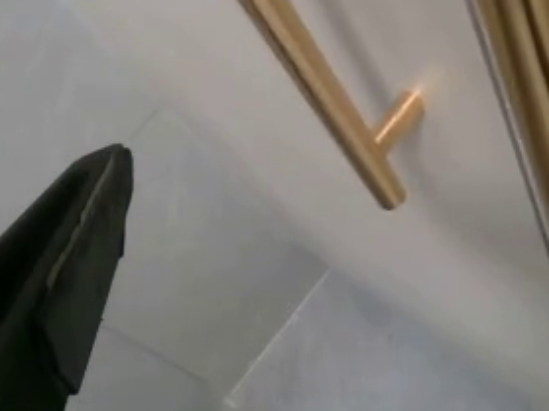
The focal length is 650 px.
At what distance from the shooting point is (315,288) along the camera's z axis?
97.6 cm

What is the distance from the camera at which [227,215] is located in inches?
31.37

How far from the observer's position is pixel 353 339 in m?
0.935

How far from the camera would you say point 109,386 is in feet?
2.714

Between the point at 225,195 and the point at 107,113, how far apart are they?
0.200 meters

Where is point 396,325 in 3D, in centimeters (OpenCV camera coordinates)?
(17.4, 16.9, 90.4)

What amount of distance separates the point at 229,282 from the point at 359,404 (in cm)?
24.9

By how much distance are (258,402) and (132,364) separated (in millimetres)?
238

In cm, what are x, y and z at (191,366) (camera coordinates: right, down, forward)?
(-10.8, 21.9, 90.0)

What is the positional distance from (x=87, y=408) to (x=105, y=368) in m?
0.056

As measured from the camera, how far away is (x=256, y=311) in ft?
3.025

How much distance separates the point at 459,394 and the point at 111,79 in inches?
22.36

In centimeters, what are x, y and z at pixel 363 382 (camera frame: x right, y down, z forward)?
(12.6, 24.6, 90.0)

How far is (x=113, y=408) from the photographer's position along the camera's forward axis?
33.45 inches

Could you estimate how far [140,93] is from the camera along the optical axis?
0.630 metres

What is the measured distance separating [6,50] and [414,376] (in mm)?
629

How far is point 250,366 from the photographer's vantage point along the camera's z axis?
98.5 cm

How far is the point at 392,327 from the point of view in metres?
0.906
